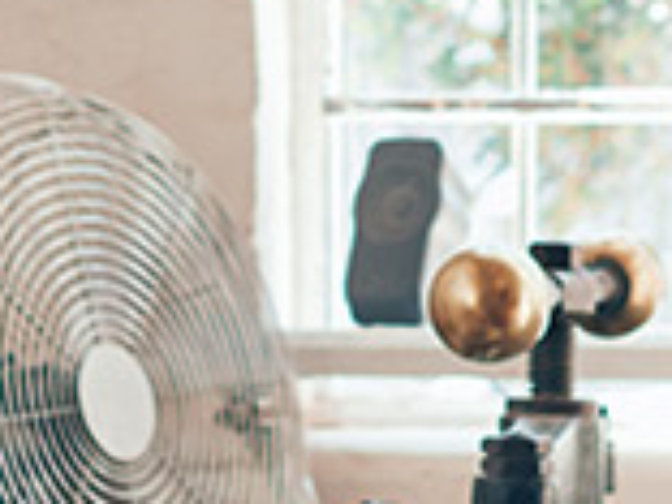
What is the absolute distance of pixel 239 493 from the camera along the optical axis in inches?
84.4

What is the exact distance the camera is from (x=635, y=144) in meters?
2.83

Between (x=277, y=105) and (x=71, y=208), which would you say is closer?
(x=71, y=208)

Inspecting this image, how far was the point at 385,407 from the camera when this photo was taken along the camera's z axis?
2.76 metres

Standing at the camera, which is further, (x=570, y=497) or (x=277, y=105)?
(x=277, y=105)

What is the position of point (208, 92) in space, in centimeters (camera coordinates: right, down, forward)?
(-12, -15, 259)

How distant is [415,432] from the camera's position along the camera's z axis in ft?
8.68

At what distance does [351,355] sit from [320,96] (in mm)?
320

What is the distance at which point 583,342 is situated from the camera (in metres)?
2.57

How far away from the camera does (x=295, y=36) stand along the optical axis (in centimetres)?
284

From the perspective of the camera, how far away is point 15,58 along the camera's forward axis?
103 inches

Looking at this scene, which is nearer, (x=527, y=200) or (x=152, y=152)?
(x=152, y=152)

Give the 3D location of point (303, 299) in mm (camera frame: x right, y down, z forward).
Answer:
(-33, 50, 2819)

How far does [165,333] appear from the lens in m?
2.06

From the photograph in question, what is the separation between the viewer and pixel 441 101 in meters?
2.85

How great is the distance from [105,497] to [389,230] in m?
0.84

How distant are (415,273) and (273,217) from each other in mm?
154

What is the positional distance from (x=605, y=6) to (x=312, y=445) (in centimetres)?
60

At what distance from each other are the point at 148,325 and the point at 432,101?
2.86 ft

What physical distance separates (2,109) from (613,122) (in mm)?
1067

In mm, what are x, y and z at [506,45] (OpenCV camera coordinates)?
(182, -221, 2846)
